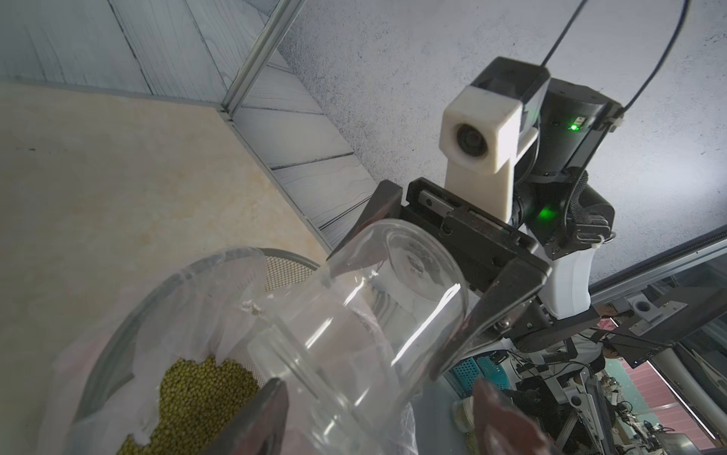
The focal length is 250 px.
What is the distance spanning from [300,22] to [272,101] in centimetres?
19.6

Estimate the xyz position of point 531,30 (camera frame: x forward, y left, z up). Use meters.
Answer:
(0.512, -0.320, 0.398)

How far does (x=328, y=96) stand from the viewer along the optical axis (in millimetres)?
678

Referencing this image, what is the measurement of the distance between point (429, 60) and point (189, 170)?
574mm

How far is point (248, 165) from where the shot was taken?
0.683 meters

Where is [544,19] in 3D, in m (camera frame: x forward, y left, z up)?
(0.501, -0.338, 0.411)

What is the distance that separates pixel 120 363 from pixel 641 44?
820 mm

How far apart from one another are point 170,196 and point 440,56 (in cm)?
62.3

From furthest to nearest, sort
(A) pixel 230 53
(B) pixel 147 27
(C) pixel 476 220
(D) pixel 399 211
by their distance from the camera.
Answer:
(A) pixel 230 53
(B) pixel 147 27
(D) pixel 399 211
(C) pixel 476 220

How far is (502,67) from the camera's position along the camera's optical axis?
0.383ft

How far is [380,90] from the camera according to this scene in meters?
0.635

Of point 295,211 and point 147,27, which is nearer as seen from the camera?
point 147,27

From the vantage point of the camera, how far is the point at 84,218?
0.357 metres

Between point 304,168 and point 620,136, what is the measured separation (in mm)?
754

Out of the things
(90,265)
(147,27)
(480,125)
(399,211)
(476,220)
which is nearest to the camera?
(480,125)

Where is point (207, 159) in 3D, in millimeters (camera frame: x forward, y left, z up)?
(582, 379, 177)

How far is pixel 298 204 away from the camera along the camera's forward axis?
79.1 centimetres

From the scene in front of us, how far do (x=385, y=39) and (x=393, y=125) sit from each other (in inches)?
6.94

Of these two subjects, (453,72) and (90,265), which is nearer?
(90,265)

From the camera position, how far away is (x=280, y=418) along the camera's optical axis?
8.1 cm

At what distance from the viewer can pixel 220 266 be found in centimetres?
18.5

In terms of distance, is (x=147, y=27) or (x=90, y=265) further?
(x=147, y=27)

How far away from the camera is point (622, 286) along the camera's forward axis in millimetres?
553
